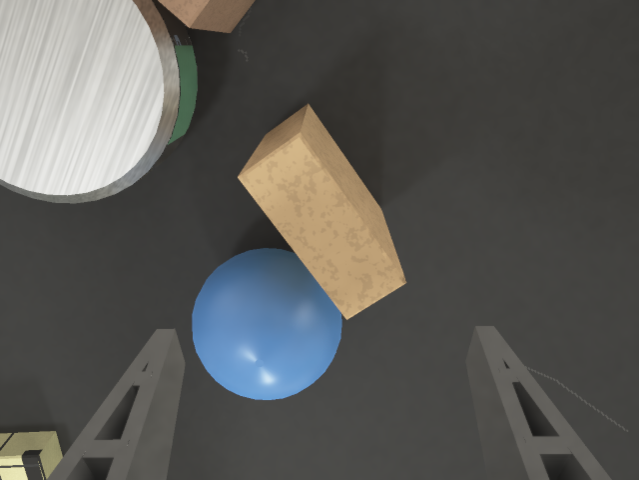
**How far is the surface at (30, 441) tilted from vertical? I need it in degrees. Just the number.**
0

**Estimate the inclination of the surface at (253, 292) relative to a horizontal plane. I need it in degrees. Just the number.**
50

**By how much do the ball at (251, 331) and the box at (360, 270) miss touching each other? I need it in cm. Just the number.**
0.9

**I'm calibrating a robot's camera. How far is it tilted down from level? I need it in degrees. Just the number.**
70

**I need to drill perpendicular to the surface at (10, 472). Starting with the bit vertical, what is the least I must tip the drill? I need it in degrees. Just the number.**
0

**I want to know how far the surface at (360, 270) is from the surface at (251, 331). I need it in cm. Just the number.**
5.0

